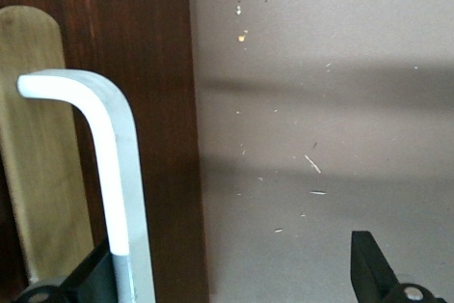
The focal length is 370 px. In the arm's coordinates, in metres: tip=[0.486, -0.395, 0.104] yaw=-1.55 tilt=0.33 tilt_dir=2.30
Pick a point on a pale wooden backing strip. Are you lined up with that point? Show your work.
Pale wooden backing strip: at (27, 144)
Where the gripper would land: (290, 140)
Offset right in the image ≈ -0.062 m
Offset up in the image ≈ 0.057 m
Image right, in the arm's axes = (cos(yaw), sin(yaw)) = (cos(-1.55), sin(-1.55)) = (0.021, -1.000)
Image up, in the arm's axes = (-sin(yaw), cos(yaw)) = (1.000, 0.021)
Move = offset right * image right + offset up * image up = -0.062 * (0.021, -1.000) + 0.057 * (1.000, 0.021) = (0.056, 0.063) m
New position = tip + move = (0.486, -0.395) + (0.056, 0.063) = (0.542, -0.332) m
Distance to move = sqrt(0.056^2 + 0.063^2) = 0.084 m
Lined up (within 0.02 m)? 0.084 >= 0.02, so no
